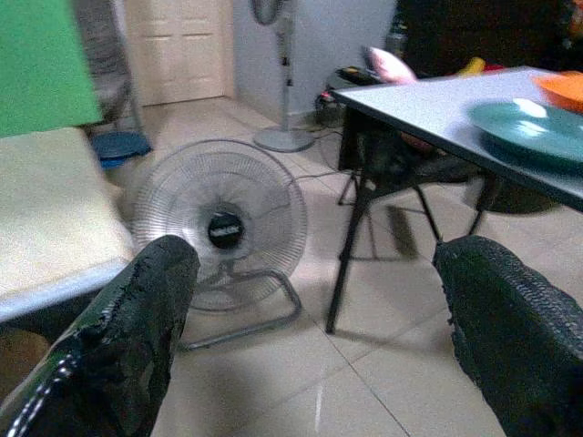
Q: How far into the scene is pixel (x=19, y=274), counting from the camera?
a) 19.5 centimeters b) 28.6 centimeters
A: b
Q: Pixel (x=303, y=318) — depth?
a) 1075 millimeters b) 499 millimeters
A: a
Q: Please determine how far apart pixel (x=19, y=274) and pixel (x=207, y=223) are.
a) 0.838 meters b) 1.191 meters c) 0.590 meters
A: c
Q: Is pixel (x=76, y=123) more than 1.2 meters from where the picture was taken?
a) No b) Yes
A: a
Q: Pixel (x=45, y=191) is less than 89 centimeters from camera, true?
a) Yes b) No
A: a
